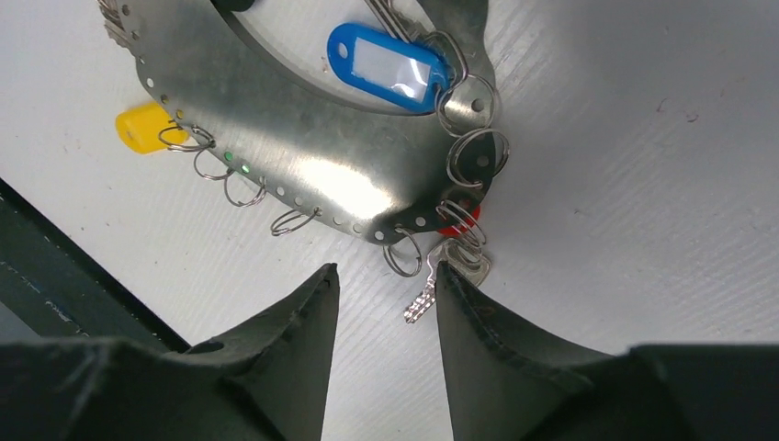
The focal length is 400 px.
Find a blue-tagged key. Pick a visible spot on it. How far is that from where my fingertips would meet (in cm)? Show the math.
Where the fingertips would meet: pixel (386, 271), depth ≈ 14.9 cm
Blue-tagged key: pixel (390, 68), depth ≈ 14.3 cm
Ahead = object depth - fingertip depth = 14.3 - 14.9 = -0.6 cm
Right of the fingertips ≈ 0.2 cm
Down from the fingertips ≈ -7.4 cm
Straight-line distance = √(ahead² + right² + down²) = √((-0.6)² + 0.2² + (-7.4)²) = 7.4 cm
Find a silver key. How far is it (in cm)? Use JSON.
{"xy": [447, 252], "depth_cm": 16.6}
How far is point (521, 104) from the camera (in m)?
0.13
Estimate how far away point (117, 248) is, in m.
0.26
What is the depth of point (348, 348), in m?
0.21
